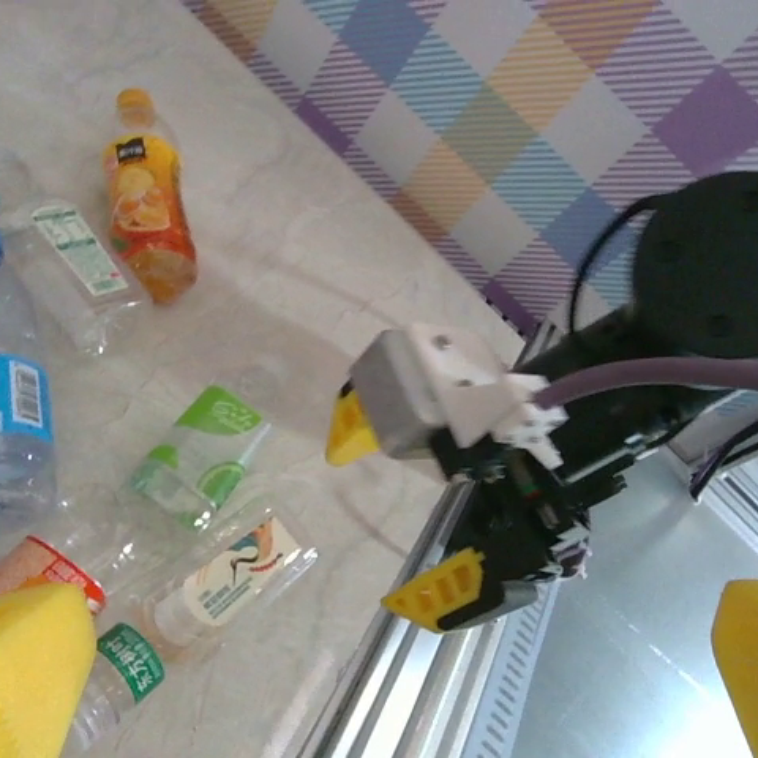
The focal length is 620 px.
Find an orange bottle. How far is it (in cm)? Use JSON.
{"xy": [150, 237], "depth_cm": 44.7}
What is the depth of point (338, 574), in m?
0.463
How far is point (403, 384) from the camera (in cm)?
20.8
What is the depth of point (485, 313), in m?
0.767
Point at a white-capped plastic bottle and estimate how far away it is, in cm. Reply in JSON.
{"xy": [75, 275], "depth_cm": 39.5}
